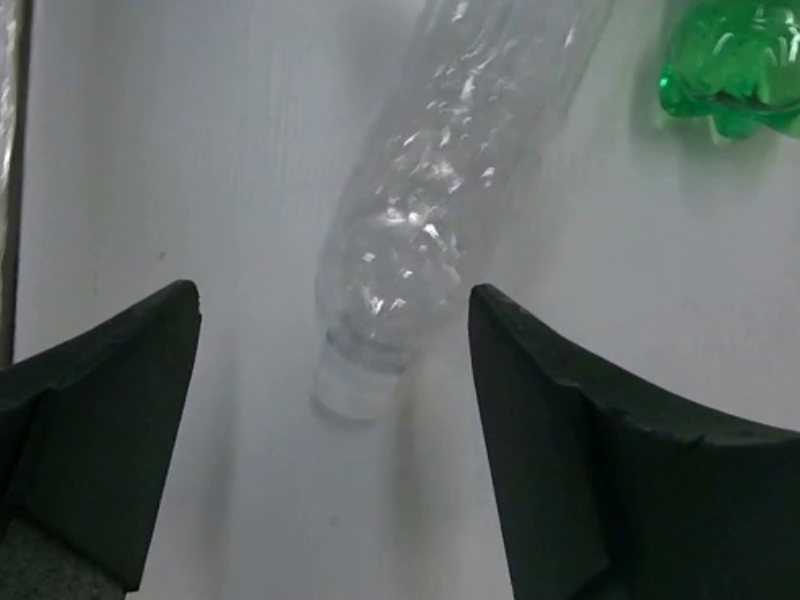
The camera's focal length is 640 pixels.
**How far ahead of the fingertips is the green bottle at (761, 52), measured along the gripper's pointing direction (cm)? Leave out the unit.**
10

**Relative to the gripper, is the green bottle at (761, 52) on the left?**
Nope.

